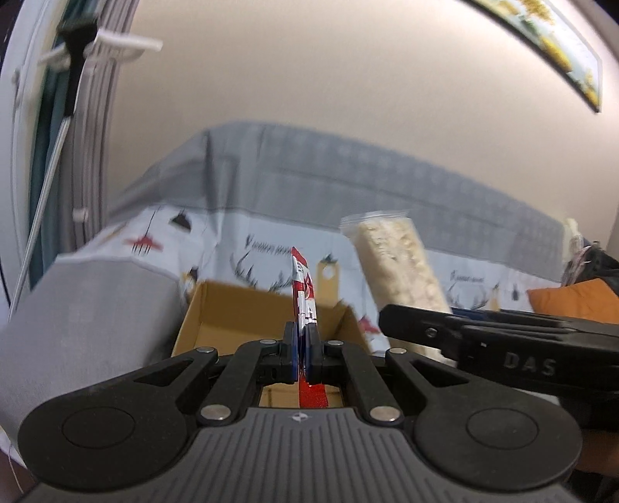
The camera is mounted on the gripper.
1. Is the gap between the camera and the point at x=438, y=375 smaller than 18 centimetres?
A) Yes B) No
A
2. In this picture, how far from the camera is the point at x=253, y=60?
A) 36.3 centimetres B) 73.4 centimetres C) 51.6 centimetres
B
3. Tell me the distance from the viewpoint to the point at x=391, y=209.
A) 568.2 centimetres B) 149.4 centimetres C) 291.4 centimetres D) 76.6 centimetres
D
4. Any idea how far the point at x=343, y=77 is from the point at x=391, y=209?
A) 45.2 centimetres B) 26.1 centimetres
A
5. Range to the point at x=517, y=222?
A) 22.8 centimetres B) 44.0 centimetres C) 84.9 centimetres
C
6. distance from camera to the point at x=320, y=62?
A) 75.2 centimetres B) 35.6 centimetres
A
